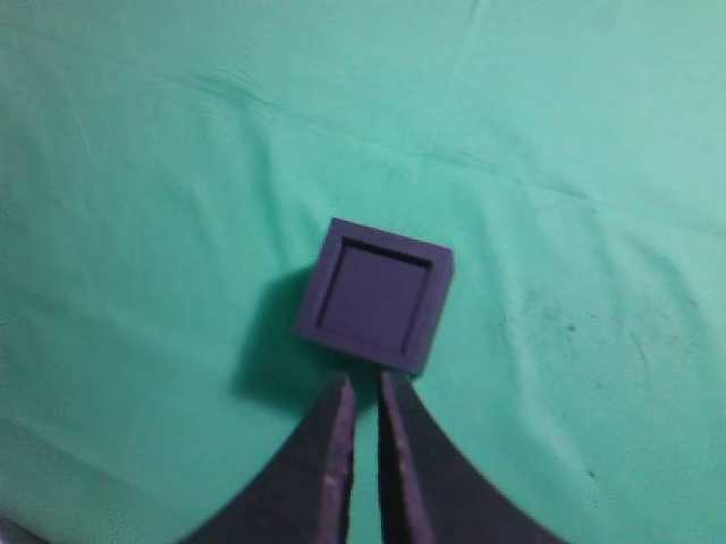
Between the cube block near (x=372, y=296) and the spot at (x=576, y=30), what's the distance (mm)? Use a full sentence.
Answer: Measured point to point, the cube block near (x=372, y=296) and the spot at (x=576, y=30) are 268 mm apart.
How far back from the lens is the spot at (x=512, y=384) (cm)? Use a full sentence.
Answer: In this image, the depth of the spot at (x=512, y=384) is roughly 38.7 cm.
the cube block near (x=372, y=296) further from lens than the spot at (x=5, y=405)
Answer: no
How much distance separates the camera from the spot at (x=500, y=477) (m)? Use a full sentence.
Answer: From the viewpoint of this photo, the spot at (x=500, y=477) is 0.377 m away.
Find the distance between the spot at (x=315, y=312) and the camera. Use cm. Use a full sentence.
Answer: From where the picture was taken, the spot at (x=315, y=312) is about 34.2 cm away.
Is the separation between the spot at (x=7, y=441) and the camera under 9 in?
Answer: no
